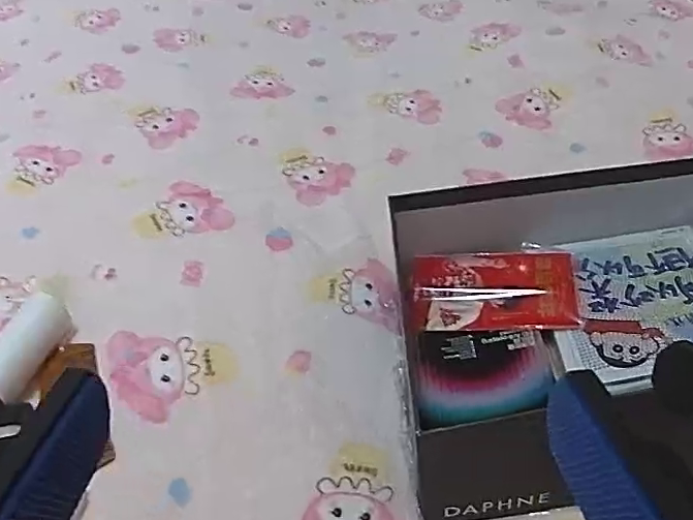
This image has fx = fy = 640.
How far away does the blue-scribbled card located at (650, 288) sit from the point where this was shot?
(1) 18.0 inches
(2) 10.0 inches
1
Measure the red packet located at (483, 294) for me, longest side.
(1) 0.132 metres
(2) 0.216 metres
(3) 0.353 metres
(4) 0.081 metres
1
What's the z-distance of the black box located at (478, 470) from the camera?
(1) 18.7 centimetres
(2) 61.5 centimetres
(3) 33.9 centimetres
3
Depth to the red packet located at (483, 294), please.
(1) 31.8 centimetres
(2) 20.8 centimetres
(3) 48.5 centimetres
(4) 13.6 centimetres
3
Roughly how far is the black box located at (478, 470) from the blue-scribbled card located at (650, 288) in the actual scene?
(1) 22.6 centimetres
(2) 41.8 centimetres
1
